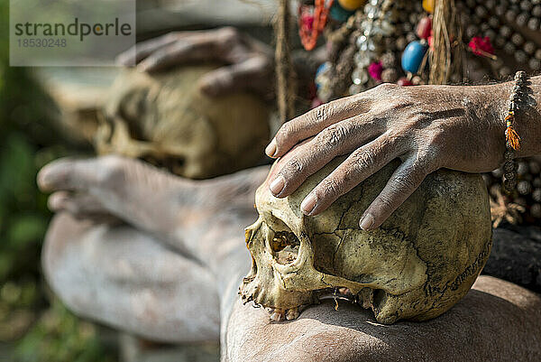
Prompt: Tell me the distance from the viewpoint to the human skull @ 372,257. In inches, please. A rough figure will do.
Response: 29 inches.

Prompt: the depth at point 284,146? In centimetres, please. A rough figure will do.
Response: 77 centimetres.

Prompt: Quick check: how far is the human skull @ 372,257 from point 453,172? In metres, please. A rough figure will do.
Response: 0.09 metres.

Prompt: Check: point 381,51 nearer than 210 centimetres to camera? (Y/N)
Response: Y.

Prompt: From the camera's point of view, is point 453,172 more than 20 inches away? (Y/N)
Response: Y.

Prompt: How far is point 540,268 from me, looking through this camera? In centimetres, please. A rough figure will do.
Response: 92 centimetres.

